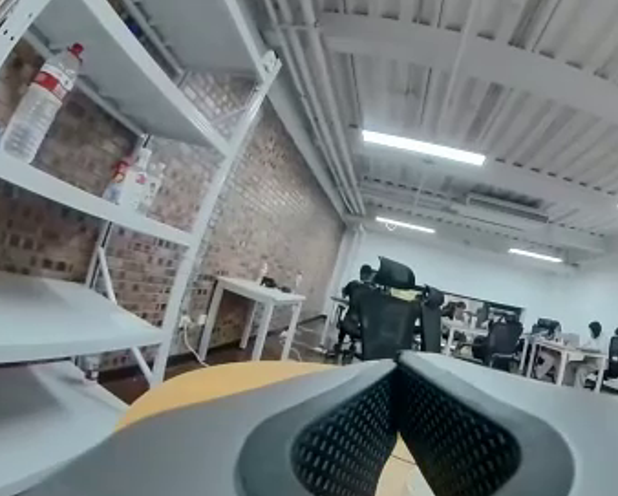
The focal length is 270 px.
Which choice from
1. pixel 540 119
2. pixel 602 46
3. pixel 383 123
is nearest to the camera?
pixel 602 46

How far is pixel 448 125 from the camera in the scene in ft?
7.983

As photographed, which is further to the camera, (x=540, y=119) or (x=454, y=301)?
(x=454, y=301)

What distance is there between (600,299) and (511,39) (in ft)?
13.495

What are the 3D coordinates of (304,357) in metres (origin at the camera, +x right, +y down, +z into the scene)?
(-0.090, 1.268, 3.185)

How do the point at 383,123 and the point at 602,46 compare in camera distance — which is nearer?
the point at 602,46

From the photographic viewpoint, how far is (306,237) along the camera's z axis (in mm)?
3829

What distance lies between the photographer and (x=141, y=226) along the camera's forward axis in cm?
89.7

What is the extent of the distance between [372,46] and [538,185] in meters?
2.595

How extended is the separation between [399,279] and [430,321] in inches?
25.81

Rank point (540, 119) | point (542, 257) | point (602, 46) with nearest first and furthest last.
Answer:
point (602, 46) < point (540, 119) < point (542, 257)

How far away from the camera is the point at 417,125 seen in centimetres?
265.1

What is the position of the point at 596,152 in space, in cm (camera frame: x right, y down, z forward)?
(281.9, -96.0, 168.2)

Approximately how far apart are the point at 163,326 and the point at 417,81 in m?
2.503

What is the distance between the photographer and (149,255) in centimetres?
167.0

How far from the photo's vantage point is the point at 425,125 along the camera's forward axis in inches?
102.25

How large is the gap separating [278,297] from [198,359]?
817 millimetres

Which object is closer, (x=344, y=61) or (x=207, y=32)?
(x=207, y=32)

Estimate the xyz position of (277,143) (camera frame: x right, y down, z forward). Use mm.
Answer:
(-330, -970, 2565)

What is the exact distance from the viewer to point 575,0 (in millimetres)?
731

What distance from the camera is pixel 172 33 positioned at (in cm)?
107.7

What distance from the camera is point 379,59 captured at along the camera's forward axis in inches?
78.41

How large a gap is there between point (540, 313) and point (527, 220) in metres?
1.566
